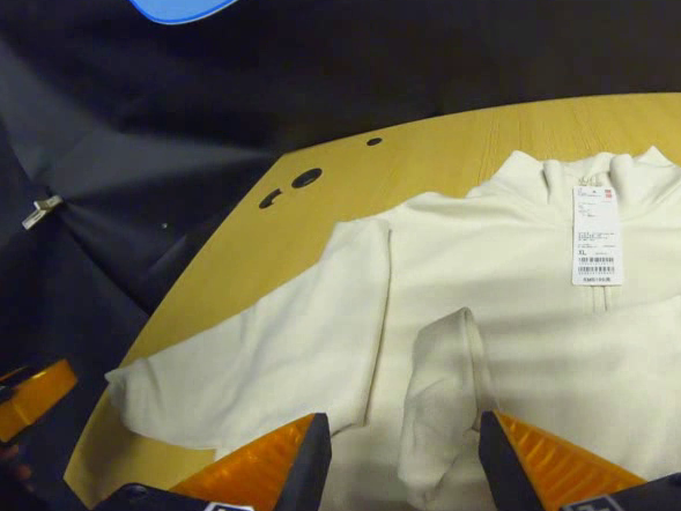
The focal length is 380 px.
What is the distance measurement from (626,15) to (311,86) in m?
0.48

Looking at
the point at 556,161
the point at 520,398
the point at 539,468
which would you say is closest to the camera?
the point at 539,468

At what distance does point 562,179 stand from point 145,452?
499 mm

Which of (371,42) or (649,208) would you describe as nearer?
(649,208)

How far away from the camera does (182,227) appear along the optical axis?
0.71 metres

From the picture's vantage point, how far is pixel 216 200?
2.322 ft

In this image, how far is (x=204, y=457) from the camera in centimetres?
25.7

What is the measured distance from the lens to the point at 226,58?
482 millimetres

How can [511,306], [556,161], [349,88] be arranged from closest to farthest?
1. [511,306]
2. [556,161]
3. [349,88]

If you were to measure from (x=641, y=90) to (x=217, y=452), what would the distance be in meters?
0.71

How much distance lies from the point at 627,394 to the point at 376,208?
1.025ft

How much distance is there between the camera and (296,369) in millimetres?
272

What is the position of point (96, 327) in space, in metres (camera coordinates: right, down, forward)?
(-0.497, 0.159, 0.617)

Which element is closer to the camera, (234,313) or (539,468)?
(539,468)

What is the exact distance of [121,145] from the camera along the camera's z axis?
2.006 ft

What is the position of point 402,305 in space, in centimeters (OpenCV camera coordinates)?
(4.7, 4.4, 28.0)

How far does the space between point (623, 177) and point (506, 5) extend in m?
0.31

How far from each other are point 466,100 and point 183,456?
2.043 ft

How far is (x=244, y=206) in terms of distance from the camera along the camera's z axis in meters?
0.60

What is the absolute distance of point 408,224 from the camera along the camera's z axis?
13.12 inches

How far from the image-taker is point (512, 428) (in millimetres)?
113

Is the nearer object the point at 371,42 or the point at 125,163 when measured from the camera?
the point at 371,42

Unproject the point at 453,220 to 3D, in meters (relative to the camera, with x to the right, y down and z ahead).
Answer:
(0.098, -0.035, 0.312)
